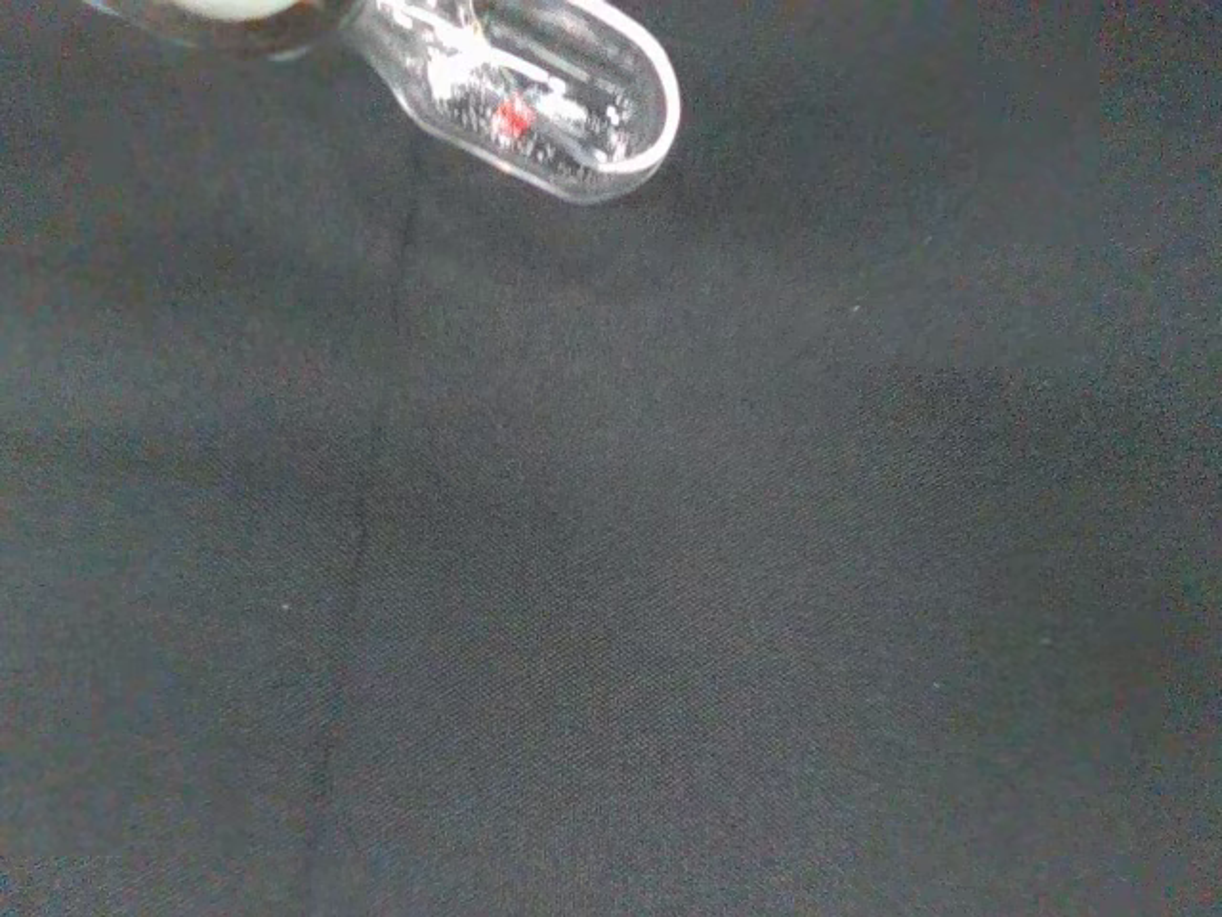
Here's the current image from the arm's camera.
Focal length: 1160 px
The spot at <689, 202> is 0.0 inches above the tabletop.
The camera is 8.1 inches above the tabletop.
